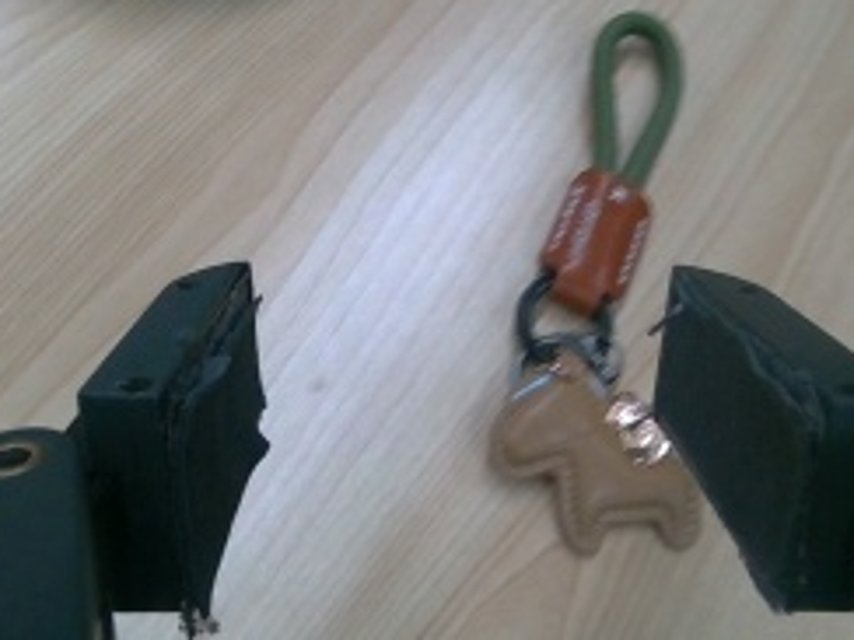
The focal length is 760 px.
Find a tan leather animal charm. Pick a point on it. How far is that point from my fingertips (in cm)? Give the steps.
Where the fingertips would meet: at (481, 346), depth ≈ 11.2 cm
Tan leather animal charm: at (579, 438), depth ≈ 18.7 cm
Forward = object depth - fingertip depth = 18.7 - 11.2 = 7.5 cm
Right of the fingertips ≈ 3.1 cm
Down from the fingertips ≈ 2.4 cm
Distance = √(forward² + right² + down²) = √(7.5² + 3.1² + 2.4²) = 8.5 cm
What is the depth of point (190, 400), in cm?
8.1
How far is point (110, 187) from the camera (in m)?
0.22
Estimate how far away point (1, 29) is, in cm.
24.1
